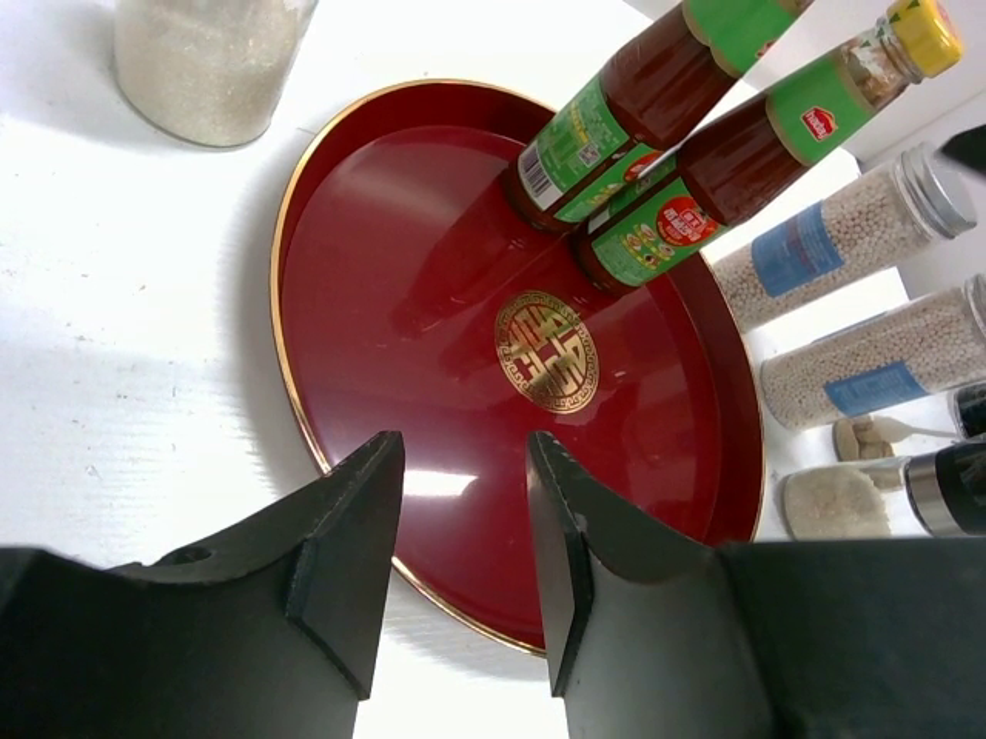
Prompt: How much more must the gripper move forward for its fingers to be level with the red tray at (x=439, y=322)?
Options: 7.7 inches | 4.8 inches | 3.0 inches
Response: 4.8 inches

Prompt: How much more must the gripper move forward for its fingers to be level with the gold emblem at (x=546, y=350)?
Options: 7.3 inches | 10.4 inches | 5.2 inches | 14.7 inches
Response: 5.2 inches

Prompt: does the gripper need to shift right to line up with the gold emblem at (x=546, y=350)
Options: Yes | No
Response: Yes

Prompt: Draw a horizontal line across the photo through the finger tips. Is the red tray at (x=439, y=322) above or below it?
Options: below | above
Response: above

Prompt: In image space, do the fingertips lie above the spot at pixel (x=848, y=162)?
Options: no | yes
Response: no

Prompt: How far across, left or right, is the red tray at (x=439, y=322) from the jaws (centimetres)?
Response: 1.5 centimetres left

